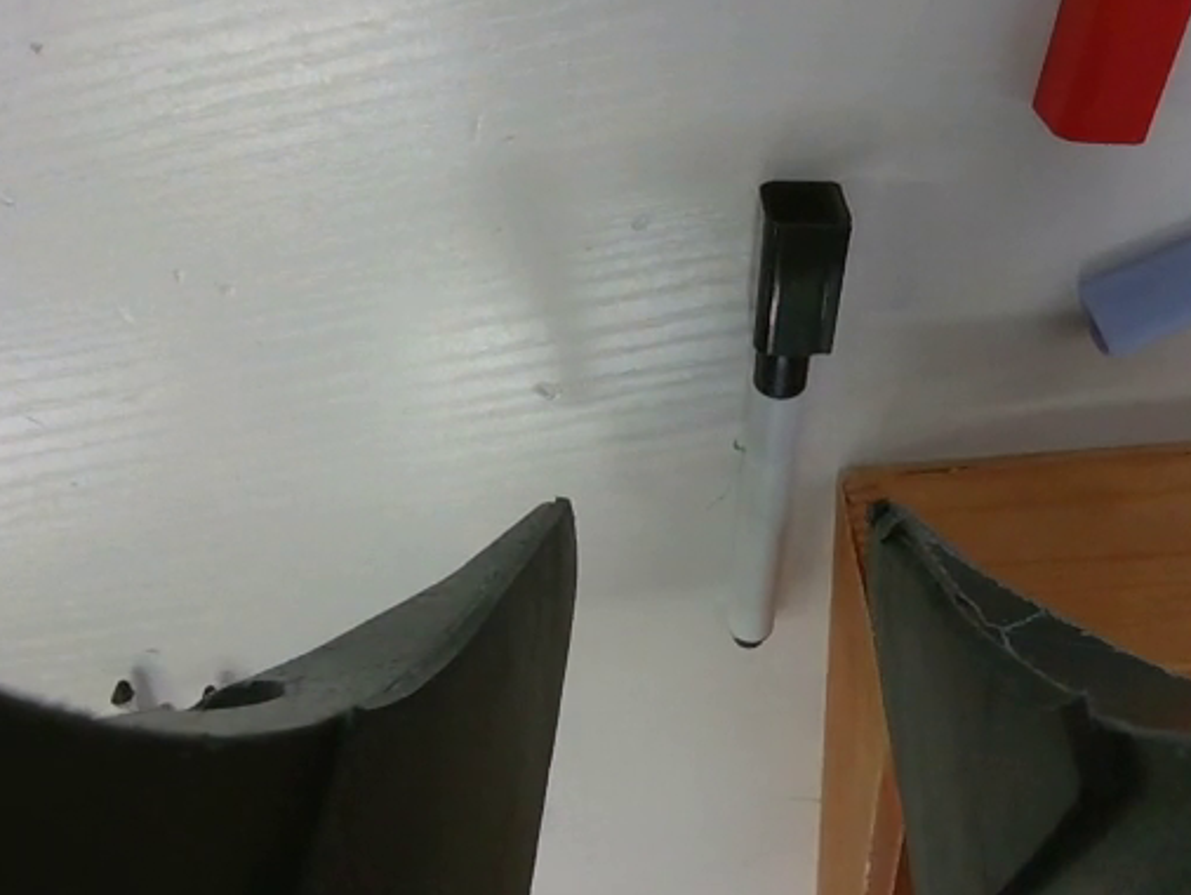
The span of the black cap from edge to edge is 12mm.
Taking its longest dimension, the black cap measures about 34mm.
